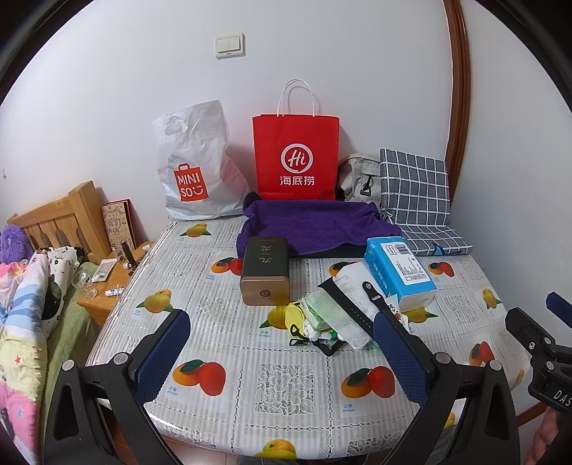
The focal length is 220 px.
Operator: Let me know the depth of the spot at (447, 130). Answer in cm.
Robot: 56.7 centimetres
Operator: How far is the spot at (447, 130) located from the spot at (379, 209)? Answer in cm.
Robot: 47.9 centimetres
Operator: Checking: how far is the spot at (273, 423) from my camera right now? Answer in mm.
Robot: 216 millimetres
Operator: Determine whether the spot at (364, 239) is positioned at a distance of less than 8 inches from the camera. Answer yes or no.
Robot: No
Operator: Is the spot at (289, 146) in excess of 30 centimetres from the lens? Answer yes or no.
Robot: Yes
